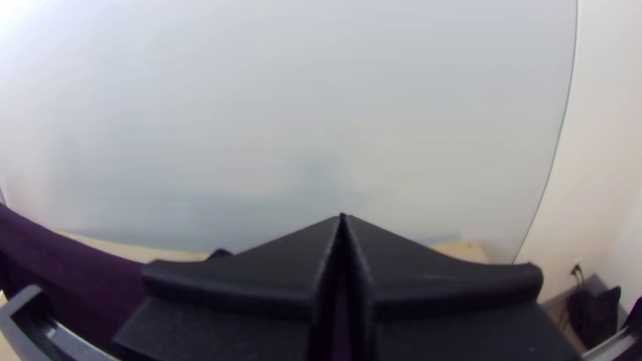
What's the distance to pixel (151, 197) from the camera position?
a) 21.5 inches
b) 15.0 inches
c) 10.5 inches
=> a
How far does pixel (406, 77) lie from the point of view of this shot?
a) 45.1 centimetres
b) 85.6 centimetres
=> a
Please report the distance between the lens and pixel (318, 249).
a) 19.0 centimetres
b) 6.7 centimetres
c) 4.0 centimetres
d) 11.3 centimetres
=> b
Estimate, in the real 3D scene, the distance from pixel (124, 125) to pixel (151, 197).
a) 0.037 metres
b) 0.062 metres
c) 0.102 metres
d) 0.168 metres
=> d
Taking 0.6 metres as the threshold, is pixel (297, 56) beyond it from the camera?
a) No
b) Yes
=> a
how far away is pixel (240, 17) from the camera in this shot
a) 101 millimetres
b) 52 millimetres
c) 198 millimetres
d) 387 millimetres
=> d
